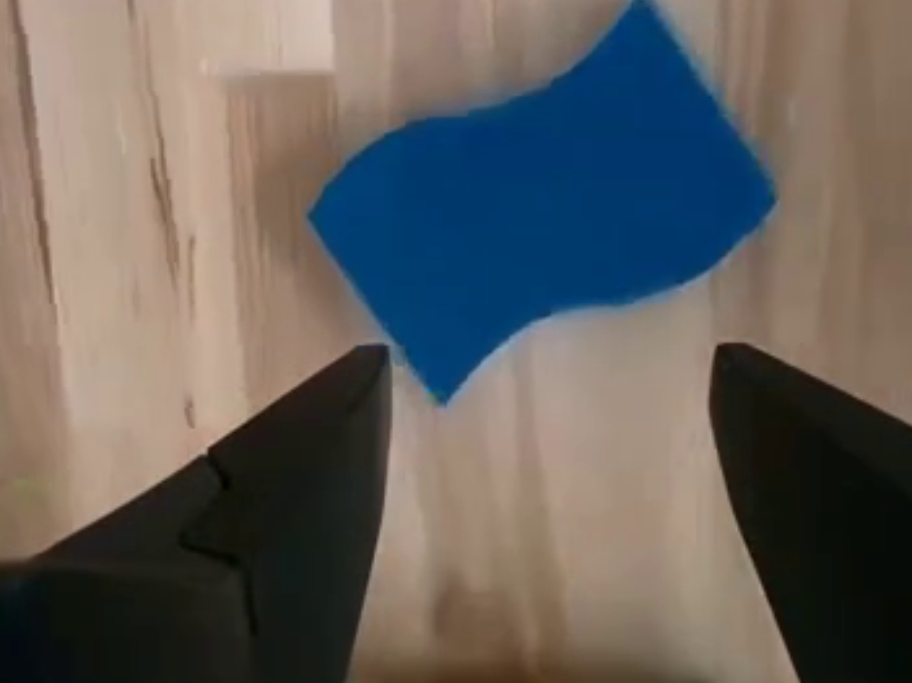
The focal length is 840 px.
**my fingertips and the blue sponge @ (562, 201), less than 0.2 metres apart?
A. Yes
B. No**
A. Yes

